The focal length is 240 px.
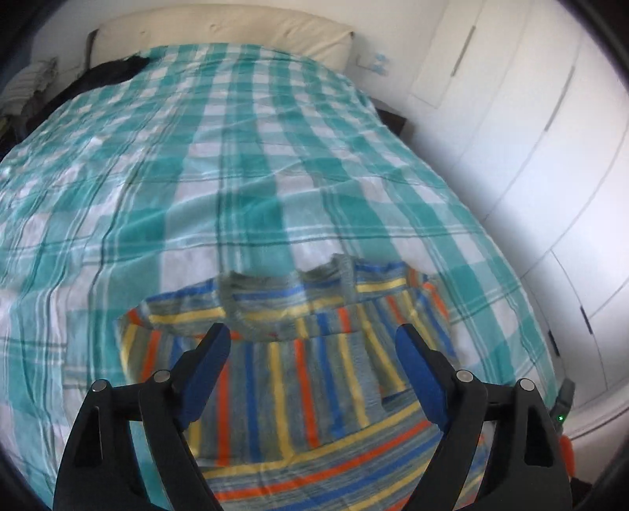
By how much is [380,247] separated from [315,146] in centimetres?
38.4

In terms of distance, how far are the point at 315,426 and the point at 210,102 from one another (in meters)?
0.96

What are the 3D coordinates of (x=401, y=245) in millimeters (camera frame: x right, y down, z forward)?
(160, -23, 415)

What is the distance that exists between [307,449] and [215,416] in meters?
0.10

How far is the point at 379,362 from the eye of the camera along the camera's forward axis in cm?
26.8

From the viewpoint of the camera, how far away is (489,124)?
0.92 metres

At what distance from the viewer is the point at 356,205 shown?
17.46 inches

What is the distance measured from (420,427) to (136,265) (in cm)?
41.6

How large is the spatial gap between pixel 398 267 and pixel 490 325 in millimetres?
235

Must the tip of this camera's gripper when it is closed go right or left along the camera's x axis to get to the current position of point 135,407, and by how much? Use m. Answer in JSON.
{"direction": "left", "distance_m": 0.058}

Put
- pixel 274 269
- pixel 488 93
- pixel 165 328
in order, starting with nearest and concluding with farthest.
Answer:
pixel 165 328, pixel 274 269, pixel 488 93

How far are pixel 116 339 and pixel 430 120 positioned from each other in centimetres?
189.1

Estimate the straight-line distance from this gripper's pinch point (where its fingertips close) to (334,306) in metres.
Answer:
0.17

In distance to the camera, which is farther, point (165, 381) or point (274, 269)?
point (274, 269)

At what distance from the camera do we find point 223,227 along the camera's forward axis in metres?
0.33

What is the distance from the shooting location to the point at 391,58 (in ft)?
4.01

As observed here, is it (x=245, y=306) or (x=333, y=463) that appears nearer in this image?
(x=333, y=463)

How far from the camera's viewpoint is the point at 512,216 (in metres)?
0.91

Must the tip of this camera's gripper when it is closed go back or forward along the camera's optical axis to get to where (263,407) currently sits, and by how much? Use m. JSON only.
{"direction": "forward", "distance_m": 0.070}

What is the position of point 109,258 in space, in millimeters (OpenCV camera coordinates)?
(-279, 1, 243)

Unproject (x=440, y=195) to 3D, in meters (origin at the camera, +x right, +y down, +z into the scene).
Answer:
(0.357, -0.172, 0.587)

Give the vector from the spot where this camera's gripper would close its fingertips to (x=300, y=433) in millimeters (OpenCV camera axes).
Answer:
(-12, 139, 61)

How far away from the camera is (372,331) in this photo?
288mm

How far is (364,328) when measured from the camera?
28.6cm

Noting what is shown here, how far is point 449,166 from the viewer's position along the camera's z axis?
4.212 ft

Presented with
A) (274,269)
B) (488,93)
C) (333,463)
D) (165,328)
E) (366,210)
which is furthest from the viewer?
(488,93)

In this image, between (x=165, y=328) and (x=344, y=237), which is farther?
(x=344, y=237)
